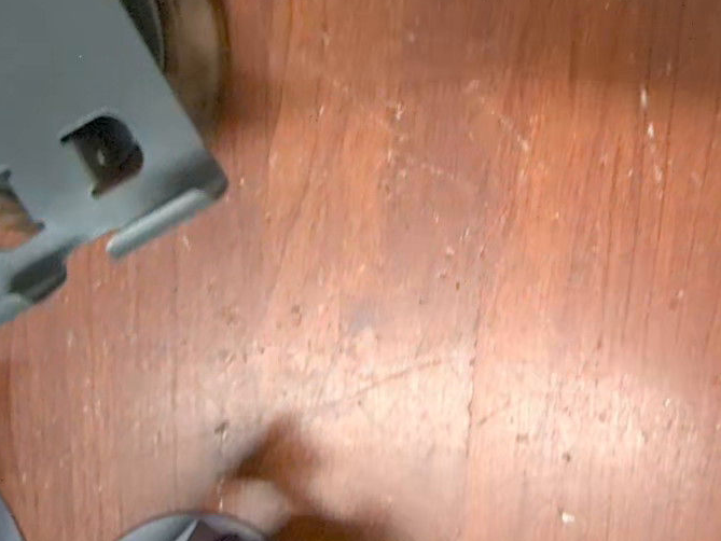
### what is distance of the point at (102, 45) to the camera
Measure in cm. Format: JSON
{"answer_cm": 17.7}

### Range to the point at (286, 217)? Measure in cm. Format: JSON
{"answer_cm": 20.4}

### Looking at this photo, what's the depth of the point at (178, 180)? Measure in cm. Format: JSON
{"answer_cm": 18.4}

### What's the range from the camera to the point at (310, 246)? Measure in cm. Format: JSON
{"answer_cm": 20.4}

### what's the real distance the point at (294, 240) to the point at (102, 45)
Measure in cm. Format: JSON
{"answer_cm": 6.3}

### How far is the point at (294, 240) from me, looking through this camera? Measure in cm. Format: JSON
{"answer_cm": 20.5}

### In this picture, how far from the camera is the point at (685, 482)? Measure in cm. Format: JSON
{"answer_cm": 19.5}

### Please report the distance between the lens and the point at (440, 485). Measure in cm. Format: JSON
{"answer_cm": 21.4}

